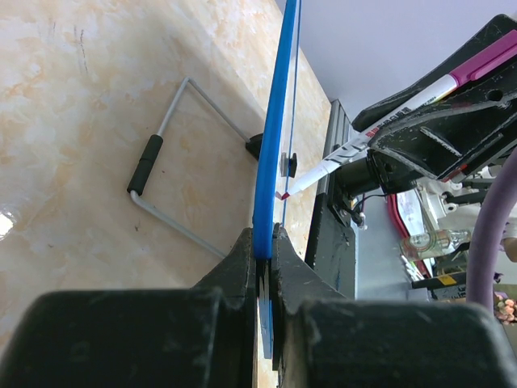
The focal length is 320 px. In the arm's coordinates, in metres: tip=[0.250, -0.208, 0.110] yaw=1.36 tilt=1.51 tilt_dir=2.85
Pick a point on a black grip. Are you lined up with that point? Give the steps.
Black grip: at (140, 175)
Spot straight below the gripper: (141, 279)
Error right in the image ≈ -0.022 m
Error up in the image ≈ 0.068 m
Image right, in the arm's axes = (cos(yaw), sin(yaw)) = (cos(1.36), sin(1.36)) = (0.209, 0.978)
Image up, in the arm's axes = (-sin(yaw), cos(yaw)) = (-0.978, 0.209)
Move = error right × image right + error up × image up = -0.022 × (0.209, 0.978) + 0.068 × (-0.978, 0.209) = (-0.071, -0.007) m
Goal = tip + move = (0.250, -0.208) + (-0.071, -0.007) = (0.179, -0.215) m
Length of the move = √((-0.071)² + (-0.007)²) = 0.071 m
Lined up (within 0.02 m)? 0.071 ≥ 0.02, so no
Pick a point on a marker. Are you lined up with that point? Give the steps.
Marker: at (502, 50)
Spot straight below the gripper: (141, 279)
Error right in the image ≈ 0.064 m
Error up in the image ≈ 0.108 m
Image right, in the arm's axes = (cos(yaw), sin(yaw)) = (cos(1.36), sin(1.36)) = (0.209, 0.978)
Image up, in the arm's axes = (-sin(yaw), cos(yaw)) = (-0.978, 0.209)
Move = error right × image right + error up × image up = 0.064 × (0.209, 0.978) + 0.108 × (-0.978, 0.209) = (-0.092, 0.085) m
Goal = tip + move = (0.250, -0.208) + (-0.092, 0.085) = (0.158, -0.123) m
Length of the move = √((-0.092)² + 0.085²) = 0.125 m
Lined up (within 0.02 m)? 0.125 ≥ 0.02, so no
